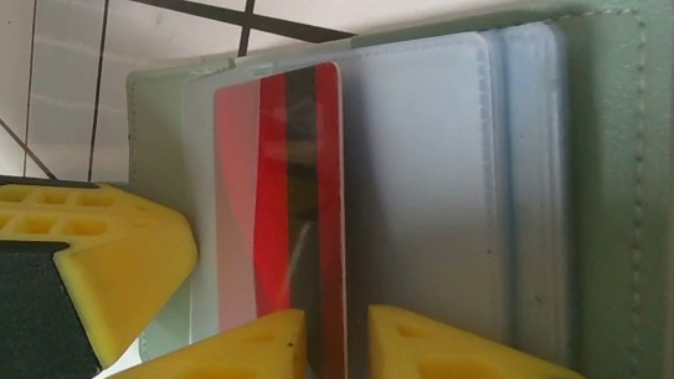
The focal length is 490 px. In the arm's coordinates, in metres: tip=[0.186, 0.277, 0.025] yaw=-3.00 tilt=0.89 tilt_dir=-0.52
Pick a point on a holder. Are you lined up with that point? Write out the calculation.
Holder: pixel (626, 198)
Spot straight below the gripper: (338, 332)
Gap right in the image ≈ 0.046 m
Gap up in the image ≈ 0.027 m
Image right, in the arm's axes = (cos(yaw), sin(yaw)) = (cos(-3.00), sin(-3.00)) = (-0.990, -0.141)
Image up, in the arm's axes = (-sin(yaw), cos(yaw)) = (0.141, -0.990)
Move = gap right × image right + gap up × image up = 0.046 × (-0.990, -0.141) + 0.027 × (0.141, -0.990) = (-0.042, -0.033) m
Target = tip + move = (0.186, 0.277) + (-0.042, -0.033) = (0.144, 0.244) m
Length of the move = √((-0.042)² + (-0.033)²) = 0.053 m
Lined up (within 0.02 m)? 0.053 ≥ 0.02, so no
